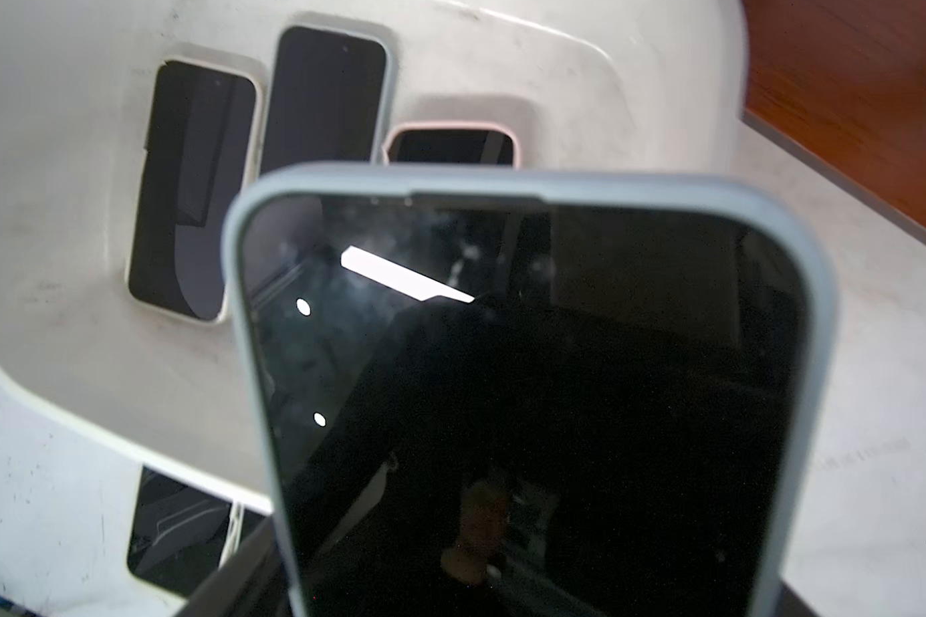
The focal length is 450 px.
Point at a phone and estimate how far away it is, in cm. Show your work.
Position in the image: (331, 65)
Edge pixels: (270, 98), (381, 115)
Apparent size = √((381 − 270)² + (115 − 98)²) = 112 px
Real size ≈ 7.2 cm
Distance = focal length × real size ÷ apparent size = 450 × 7.2 ÷ 112 = 28.9 cm
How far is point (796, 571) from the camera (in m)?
0.26
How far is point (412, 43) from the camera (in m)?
0.27
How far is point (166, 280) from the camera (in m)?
0.29
